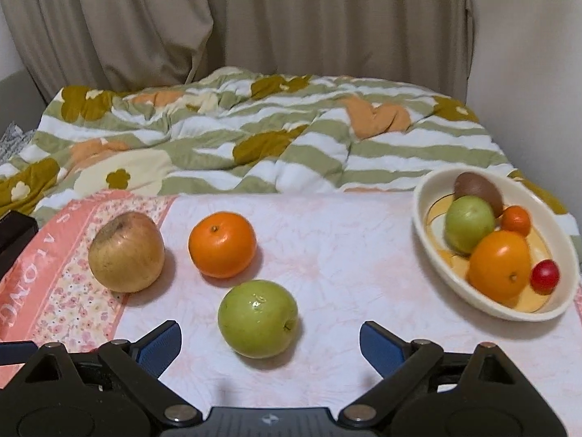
1. width check, the large green apple at pixel x=259, y=313 vs 2.9cm: is it wider
True or false?
true
2. Guess how far the white bowl at pixel x=436, y=185 is from the lens. Answer in cm. Number only.
28.6
3. What is the distance between the large green apple at pixel x=259, y=313 and the striped flowered quilt at pixel x=236, y=130, measured point to point (cm)? Number only.
70.5
4. From the camera's point of view, is the striped flowered quilt at pixel x=236, y=130 or the kiwi at pixel x=470, y=184 farther away?
striped flowered quilt
5. Checking: how far is the white bowl at pixel x=436, y=185 from the kiwi at pixel x=470, y=184 (cm)? Number only.
3.9
6. For this image, determine the depth of the large green apple at pixel x=259, y=313. Answer in cm. Number only.
18.8
